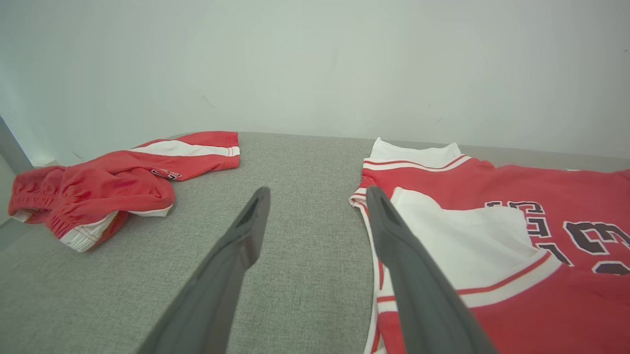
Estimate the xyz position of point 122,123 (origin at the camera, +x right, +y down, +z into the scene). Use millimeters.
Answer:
(-534, -176, 632)

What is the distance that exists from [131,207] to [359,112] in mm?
503

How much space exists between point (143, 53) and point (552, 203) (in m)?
0.812

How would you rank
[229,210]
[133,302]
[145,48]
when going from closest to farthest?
[133,302] → [229,210] → [145,48]

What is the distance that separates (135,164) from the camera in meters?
0.279

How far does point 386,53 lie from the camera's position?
0.513m

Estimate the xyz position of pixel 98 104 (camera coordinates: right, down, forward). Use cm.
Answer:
(-58.7, -22.3, 61.0)

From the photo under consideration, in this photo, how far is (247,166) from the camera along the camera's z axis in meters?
0.334

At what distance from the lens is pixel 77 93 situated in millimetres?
596

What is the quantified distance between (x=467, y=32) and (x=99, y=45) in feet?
2.764

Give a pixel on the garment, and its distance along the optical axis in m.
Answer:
(113,181), 0.227 m

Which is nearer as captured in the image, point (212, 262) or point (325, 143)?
point (212, 262)

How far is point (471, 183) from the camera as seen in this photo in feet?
0.934

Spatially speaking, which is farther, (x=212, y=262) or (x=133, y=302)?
(x=133, y=302)

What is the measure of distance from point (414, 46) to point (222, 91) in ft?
1.494

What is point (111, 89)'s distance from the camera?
58.9cm

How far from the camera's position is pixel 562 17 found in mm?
451

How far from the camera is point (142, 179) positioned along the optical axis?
25.6 cm
